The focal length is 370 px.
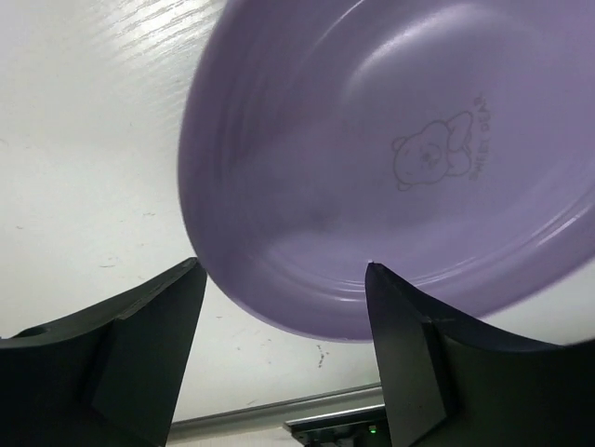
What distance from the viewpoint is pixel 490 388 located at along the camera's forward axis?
5.4 cm

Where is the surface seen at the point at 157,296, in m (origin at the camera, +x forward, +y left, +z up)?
(0.102, 0.039, -0.020)

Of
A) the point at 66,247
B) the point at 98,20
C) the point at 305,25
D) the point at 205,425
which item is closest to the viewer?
the point at 305,25

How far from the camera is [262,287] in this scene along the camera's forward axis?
0.16 meters

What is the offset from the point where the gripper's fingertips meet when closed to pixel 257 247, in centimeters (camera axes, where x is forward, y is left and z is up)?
(1.1, 1.2, 0.8)

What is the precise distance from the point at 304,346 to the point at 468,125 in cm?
23.5

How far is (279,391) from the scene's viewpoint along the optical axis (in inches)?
14.98

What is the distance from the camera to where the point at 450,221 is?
0.18m

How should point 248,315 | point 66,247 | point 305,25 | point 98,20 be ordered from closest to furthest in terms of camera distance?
point 305,25 < point 98,20 < point 66,247 < point 248,315

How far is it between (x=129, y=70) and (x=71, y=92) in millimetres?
33

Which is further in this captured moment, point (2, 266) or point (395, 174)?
point (2, 266)

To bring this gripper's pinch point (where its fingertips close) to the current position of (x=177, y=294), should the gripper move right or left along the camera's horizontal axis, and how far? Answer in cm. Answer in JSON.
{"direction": "left", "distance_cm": 3.3}

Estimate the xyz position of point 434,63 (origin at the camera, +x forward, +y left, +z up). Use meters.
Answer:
(0.137, -0.052, 0.062)

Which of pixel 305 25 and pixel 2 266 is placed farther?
pixel 2 266

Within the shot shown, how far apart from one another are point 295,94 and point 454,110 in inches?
2.55

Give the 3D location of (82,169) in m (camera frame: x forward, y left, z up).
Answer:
(0.202, 0.120, 0.032)

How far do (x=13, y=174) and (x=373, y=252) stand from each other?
0.20 m

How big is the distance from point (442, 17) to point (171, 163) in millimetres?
145

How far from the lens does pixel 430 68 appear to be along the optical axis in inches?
5.44

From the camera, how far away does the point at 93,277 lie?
0.26 meters

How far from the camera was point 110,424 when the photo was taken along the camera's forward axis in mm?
79

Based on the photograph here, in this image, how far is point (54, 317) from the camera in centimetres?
29.6

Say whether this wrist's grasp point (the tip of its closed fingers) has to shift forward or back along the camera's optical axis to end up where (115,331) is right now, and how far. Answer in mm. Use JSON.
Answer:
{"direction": "back", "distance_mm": 70}

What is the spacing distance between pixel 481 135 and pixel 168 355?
0.481ft

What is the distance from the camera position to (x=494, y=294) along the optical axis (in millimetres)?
187

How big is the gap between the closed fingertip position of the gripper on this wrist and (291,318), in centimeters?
3.0
